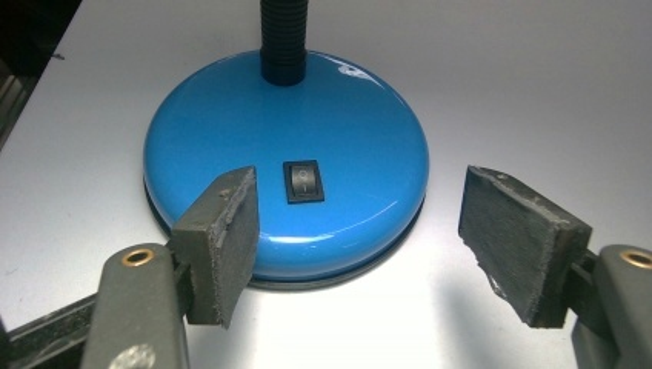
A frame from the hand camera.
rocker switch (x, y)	(x=303, y=183)
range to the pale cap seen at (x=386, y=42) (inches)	not found
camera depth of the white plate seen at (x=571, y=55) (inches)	not in view
